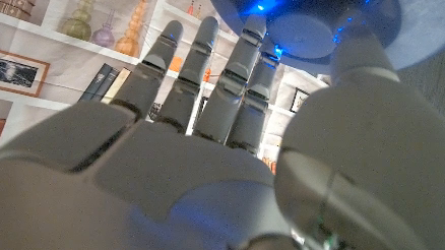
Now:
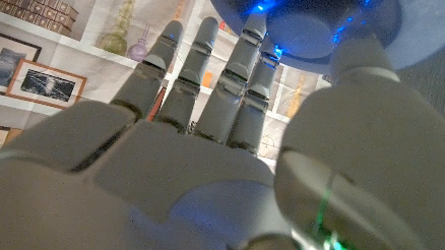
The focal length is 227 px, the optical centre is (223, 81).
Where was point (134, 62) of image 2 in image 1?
[100, 47]
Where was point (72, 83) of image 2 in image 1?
[35, 69]
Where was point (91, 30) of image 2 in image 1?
[52, 15]
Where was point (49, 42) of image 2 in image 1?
[6, 27]
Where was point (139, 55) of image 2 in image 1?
[104, 40]
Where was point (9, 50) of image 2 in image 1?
out of view
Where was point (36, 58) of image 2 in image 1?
out of view
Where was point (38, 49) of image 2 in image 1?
out of view
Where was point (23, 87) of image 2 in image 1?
out of view
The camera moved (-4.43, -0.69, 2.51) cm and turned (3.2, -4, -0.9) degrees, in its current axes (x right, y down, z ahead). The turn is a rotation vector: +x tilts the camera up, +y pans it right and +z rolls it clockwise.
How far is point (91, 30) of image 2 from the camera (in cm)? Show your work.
In image 1: (52, 15)
Lens distortion: small, but non-square pixels can throw off triangulation
Estimated depth ~ 50.6 cm
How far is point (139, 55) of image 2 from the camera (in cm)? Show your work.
In image 1: (104, 40)
Lens distortion: small
Corrected for the turn = (104, 40) rotated by (-3.2, 4, 0.9) degrees = (125, 52)
Disparity in x = 125 - 139 = -14 px
Pixels from centre = 125 - 223 = -98 px
Depth = (focal length * move right - pixels from centre * move ahead) / disparity = (227 * (-4.43) - (-98) * 2.51) / (-14) = (-1005.61 - (-245.98)) / (-14) = -759.63 / (-14) = 54.3 cm
